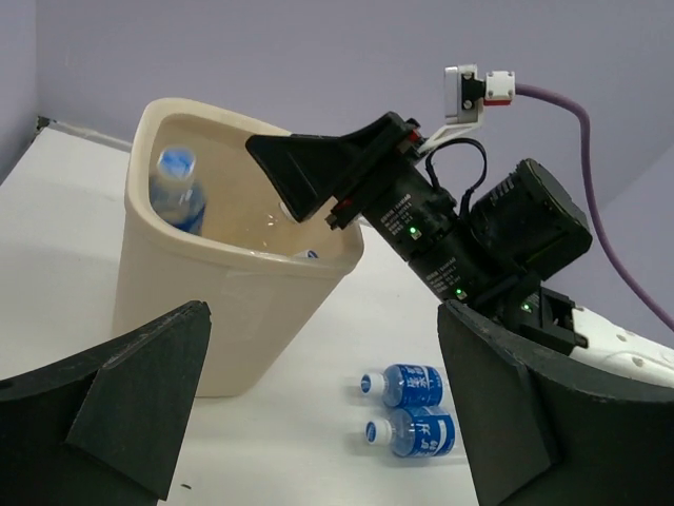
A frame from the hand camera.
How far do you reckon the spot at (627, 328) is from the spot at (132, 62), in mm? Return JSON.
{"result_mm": 1105}
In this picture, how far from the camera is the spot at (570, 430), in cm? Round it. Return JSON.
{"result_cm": 6}
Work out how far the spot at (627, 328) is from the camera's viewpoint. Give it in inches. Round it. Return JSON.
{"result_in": 35}
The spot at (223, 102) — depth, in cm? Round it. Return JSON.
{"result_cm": 73}
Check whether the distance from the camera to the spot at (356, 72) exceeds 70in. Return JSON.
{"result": false}
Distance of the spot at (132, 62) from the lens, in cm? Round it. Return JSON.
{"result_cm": 66}
